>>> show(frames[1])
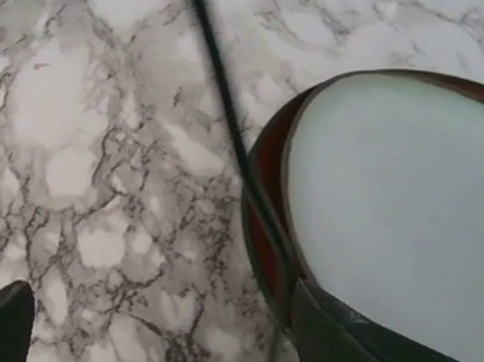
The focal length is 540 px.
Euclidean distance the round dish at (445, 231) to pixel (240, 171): 9.9 cm.
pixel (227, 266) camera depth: 24.2 cm.
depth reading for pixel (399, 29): 38.0 cm.
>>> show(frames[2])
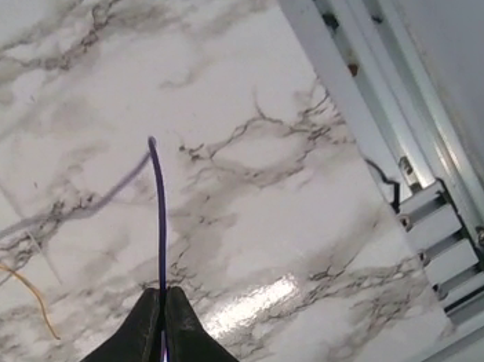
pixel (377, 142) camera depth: 38.5 cm.
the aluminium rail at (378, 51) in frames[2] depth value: 37.9 cm.
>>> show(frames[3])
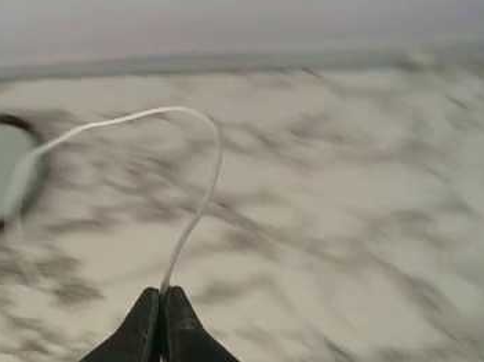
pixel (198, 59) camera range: 76.0 cm.
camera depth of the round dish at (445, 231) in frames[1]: 25.2 cm.
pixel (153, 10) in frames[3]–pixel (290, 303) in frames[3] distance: 41.0 cm.
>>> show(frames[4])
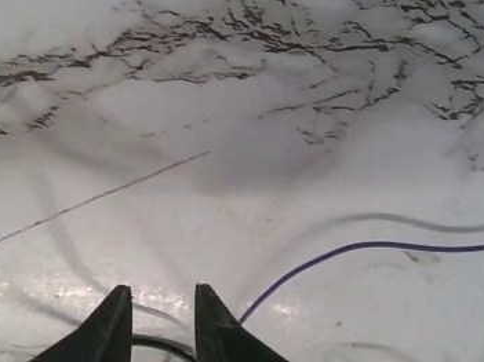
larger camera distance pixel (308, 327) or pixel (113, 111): Pixel (308, 327).
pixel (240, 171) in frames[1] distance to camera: 27.8 cm.
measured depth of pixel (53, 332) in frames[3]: 60.6 cm.
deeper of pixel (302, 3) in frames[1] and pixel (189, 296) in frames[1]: Pixel (302, 3) in frames[1].
